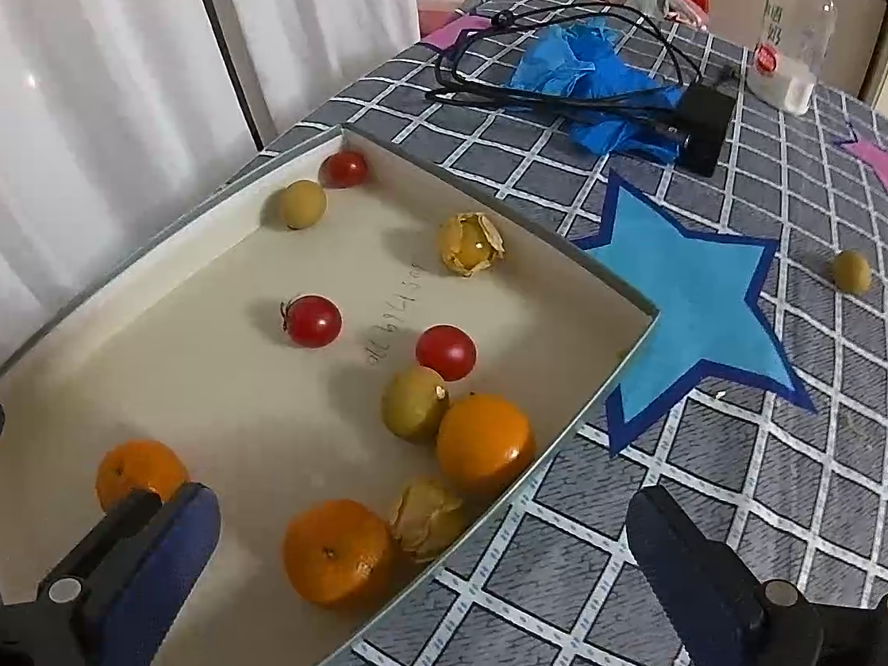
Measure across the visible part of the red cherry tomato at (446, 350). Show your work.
Physical span ~ 2.5 cm
Opposite edges: (421, 335), (473, 367)
Span in pixels = sqrt((473 - 421)**2 + (367 - 335)**2) = 61 px
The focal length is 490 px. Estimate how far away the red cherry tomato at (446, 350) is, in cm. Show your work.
Distance from the camera = focal length * physical span / span in pixels = 490 * 2.5 / 61 = 20.1 cm
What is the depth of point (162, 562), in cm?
7.3
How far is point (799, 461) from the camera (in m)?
0.165
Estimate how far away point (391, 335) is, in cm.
21.8
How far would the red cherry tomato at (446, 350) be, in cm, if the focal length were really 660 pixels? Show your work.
Distance from the camera = focal length * physical span / span in pixels = 660 * 2.5 / 61 = 27.0 cm
